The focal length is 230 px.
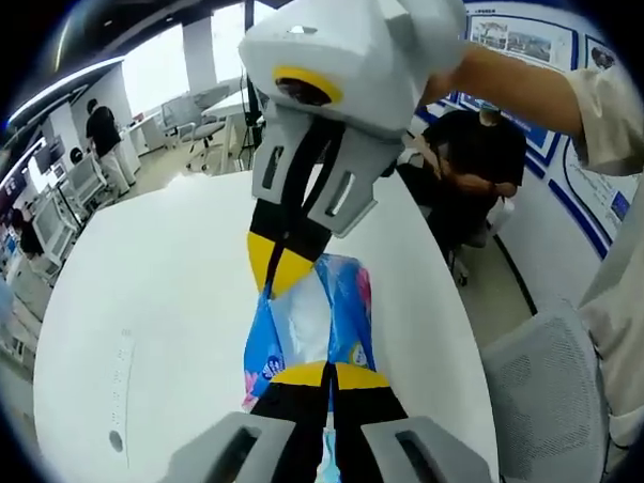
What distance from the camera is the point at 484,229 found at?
2.812 ft

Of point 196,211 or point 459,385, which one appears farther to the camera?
point 196,211

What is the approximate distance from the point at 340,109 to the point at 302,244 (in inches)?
3.07

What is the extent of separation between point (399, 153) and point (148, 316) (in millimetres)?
440

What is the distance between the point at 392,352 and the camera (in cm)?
26.5

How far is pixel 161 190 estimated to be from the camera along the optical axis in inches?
23.43

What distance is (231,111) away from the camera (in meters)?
1.530

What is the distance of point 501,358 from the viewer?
21.4 centimetres

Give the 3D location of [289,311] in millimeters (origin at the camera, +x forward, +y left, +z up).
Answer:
(139, 21, -45)

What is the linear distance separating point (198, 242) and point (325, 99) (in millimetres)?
434

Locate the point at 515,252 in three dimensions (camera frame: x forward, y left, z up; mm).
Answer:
(1196, -1401, -48)

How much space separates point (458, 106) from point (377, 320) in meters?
2.252

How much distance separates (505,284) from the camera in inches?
45.57

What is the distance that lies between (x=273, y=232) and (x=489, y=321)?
1.427 meters

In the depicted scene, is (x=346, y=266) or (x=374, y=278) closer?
(x=346, y=266)

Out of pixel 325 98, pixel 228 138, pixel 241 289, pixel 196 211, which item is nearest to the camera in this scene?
pixel 325 98

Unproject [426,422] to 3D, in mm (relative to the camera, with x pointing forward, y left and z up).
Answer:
(47, -32, -55)

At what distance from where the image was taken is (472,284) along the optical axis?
1.194 metres

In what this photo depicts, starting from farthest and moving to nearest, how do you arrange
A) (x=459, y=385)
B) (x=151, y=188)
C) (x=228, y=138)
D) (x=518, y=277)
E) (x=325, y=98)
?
(x=151, y=188), (x=228, y=138), (x=518, y=277), (x=459, y=385), (x=325, y=98)

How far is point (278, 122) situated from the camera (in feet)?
0.378

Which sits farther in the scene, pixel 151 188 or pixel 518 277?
pixel 151 188

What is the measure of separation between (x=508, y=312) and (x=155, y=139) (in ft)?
16.756

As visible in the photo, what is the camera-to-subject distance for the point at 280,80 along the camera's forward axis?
0.225ft
